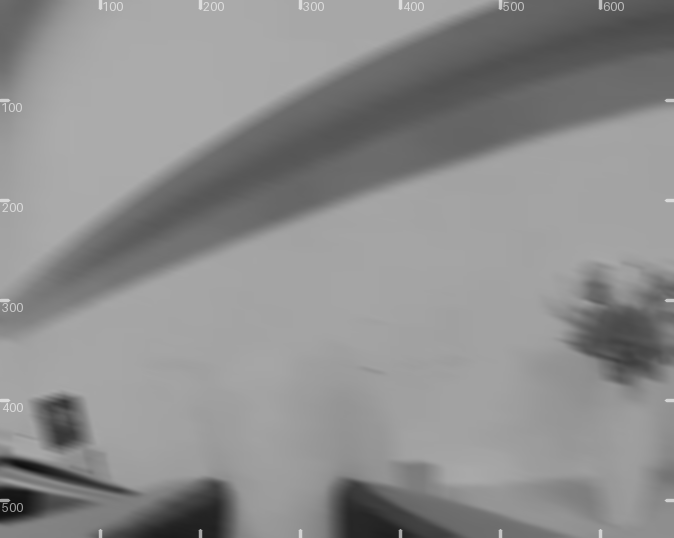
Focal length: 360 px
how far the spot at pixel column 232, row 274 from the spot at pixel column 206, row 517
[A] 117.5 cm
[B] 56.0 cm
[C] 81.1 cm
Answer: [C]
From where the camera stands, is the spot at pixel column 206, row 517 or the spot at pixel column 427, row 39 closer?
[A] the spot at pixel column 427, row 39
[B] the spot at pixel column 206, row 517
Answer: [B]
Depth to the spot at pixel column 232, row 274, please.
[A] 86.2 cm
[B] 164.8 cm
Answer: [A]
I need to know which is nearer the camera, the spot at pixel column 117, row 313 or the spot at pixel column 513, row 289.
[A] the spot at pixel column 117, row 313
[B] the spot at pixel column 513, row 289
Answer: [B]
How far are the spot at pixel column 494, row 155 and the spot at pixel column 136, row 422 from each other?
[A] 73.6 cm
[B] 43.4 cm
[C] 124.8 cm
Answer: [C]
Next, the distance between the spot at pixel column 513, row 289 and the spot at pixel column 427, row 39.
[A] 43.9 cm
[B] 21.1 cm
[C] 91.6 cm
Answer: [A]
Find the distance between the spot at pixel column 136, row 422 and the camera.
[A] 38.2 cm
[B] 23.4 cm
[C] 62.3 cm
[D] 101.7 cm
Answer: [D]
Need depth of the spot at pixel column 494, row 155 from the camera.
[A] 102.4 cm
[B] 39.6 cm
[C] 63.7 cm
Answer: [C]
